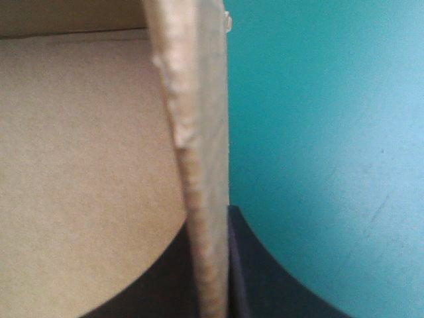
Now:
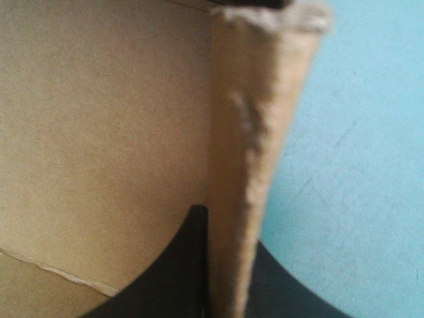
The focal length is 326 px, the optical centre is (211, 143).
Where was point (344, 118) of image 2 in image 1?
[376, 193]
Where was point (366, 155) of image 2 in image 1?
[403, 227]
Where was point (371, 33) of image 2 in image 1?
[392, 117]
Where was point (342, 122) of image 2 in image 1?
[376, 197]
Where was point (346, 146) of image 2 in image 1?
[383, 220]
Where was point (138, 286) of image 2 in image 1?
on the gripper
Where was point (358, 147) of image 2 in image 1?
[394, 220]
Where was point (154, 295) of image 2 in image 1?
on the gripper
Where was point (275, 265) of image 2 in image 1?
on the gripper
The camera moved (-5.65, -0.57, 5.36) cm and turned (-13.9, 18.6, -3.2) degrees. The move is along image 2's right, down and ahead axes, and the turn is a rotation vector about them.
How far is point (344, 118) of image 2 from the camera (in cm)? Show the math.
Match in image 1: (376, 193)
Lens distortion: small
With the camera's turn undone = (376, 193) rotated by (13.9, -18.6, 3.2) degrees = (256, 117)
Shift in x = 256 - 344 = -88 px
Pixels from centre = 256 - 211 = 45 px
Depth = (focal length × move right - pixels from centre × move ahead) / shift = (326 × (-5.65) - 45 × 5.36) / (-88) = (-1841.9 - 241.2) / (-88) = -2083.1 / (-88) = 23.7 cm
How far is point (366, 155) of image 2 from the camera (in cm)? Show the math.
Match in image 1: (403, 227)
Lens distortion: small
With the camera's turn undone = (403, 227) rotated by (13.9, -18.6, 3.2) degrees = (274, 147)
Shift in x = 274 - 366 = -92 px
Pixels from centre = 274 - 211 = 63 px
Depth = (focal length × move right - pixels from centre × move ahead) / shift = (326 × (-5.65) - 63 × 5.36) / (-92) = (-1841.9 - 337.68) / (-92) = -2179.58 / (-92) = 23.7 cm
